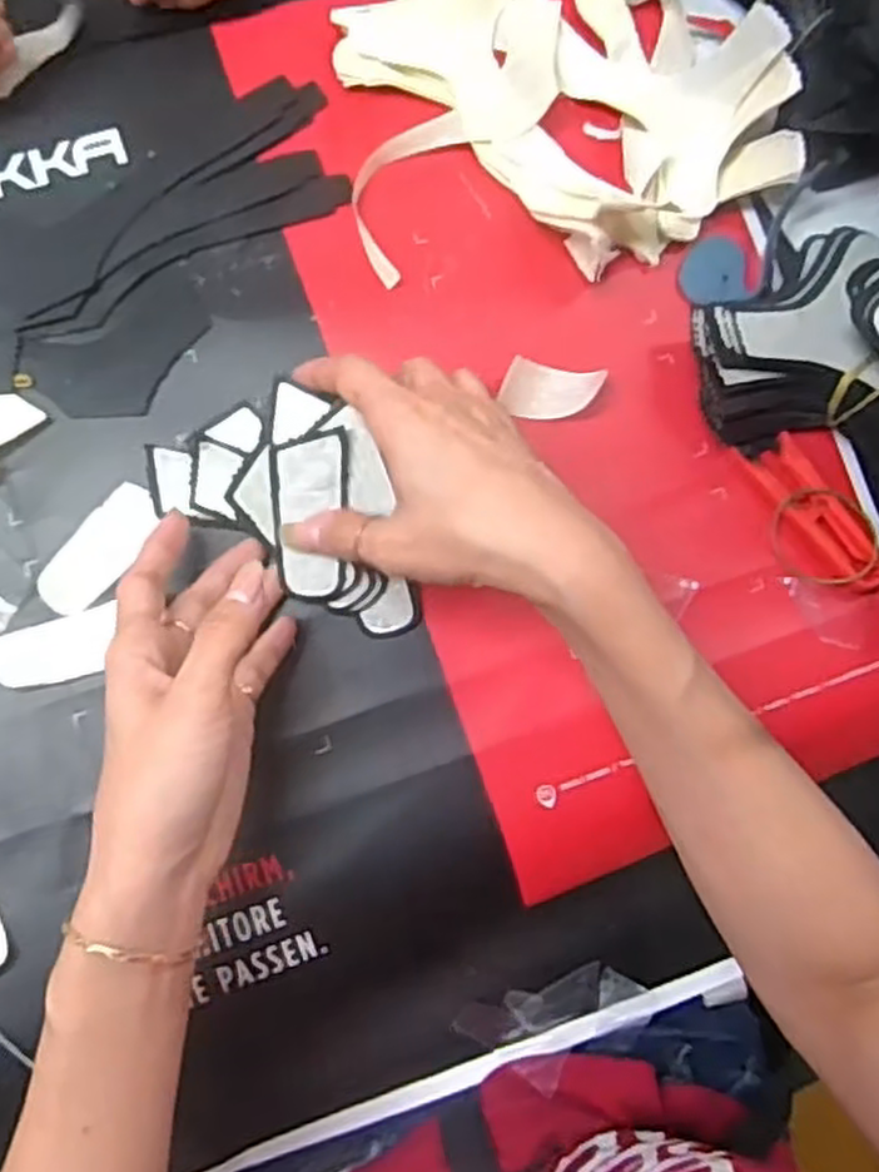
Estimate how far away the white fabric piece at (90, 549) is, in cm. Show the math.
Edges: (149, 492), (49, 608)
True span ≈ 6.9 cm
Span in pixels = √((149 − 49)² + (608 − 492)²) = 153 px
Focal length ≈ 930 px
Distance from the camera = focal length × true span / span in pixels = 930 × 6.9 / 153 = 41.9 cm
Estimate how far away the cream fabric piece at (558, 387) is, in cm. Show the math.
Edges: (501, 383), (596, 399)
True span ≈ 4.6 cm
Span in pixels = √((596 − 501)² + (399 − 383)²) = 96 px
Distance from the camera = focal length × true span / span in pixels = 930 × 4.6 / 96 = 44.6 cm
